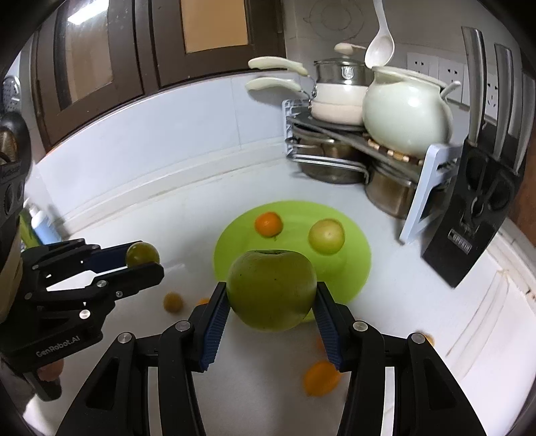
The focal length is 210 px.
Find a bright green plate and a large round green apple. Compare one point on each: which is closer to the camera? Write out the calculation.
Bright green plate: at (345, 270), depth ≈ 25.3 cm
Large round green apple: at (270, 285), depth ≈ 9.1 cm
Depths: 9.1 < 25.3
Answer: large round green apple
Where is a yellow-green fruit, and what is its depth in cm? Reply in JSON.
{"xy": [140, 253], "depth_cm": 12.7}
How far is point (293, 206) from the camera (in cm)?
35.5
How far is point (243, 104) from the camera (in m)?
0.436
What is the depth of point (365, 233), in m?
0.317
